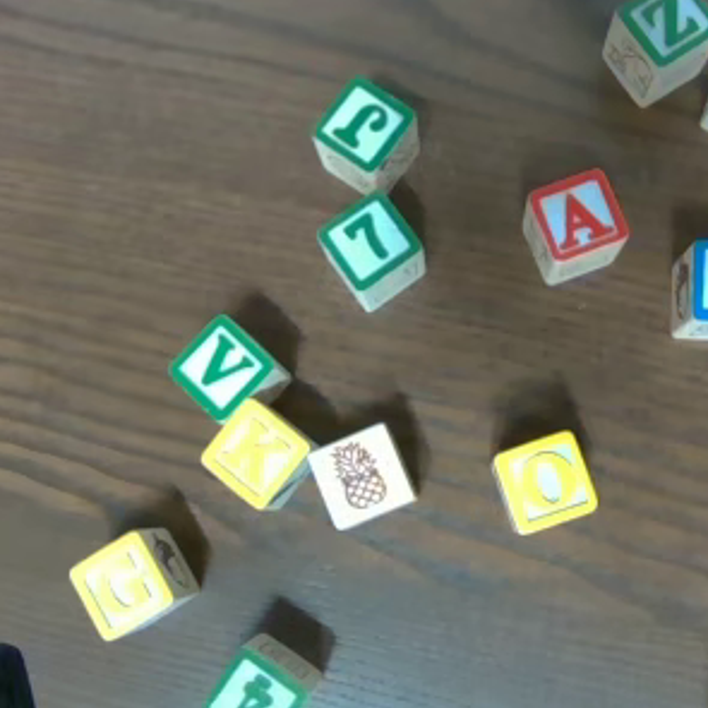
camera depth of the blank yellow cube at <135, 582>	11in
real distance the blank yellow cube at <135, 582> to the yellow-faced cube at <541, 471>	6in
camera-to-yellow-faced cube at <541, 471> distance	11in
